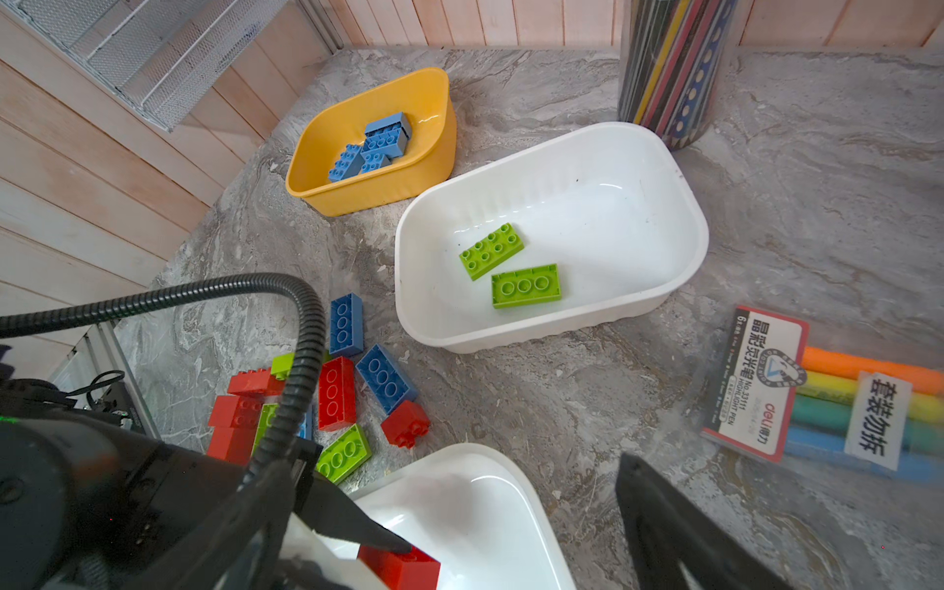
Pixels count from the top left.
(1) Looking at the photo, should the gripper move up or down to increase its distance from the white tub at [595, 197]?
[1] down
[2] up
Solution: [1]
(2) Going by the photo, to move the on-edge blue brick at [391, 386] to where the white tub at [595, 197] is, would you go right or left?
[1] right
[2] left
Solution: [1]
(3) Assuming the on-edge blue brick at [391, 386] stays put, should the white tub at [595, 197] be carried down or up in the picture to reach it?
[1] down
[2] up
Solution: [1]
